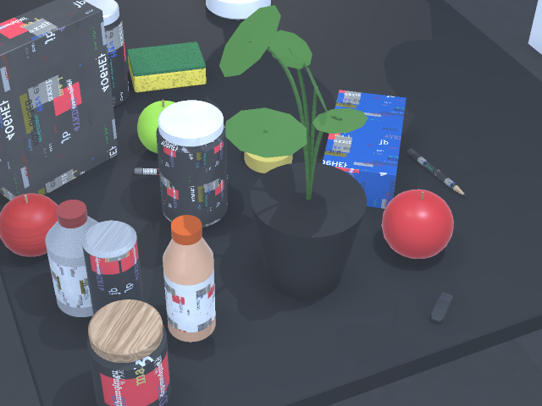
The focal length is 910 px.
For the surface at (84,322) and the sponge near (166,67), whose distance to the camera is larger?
The sponge near (166,67)

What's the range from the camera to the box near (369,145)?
113.6cm

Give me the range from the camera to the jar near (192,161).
102.2cm

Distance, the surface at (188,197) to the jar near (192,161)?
5.3cm

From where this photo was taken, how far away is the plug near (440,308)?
99.4cm

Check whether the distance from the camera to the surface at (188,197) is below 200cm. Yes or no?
Yes

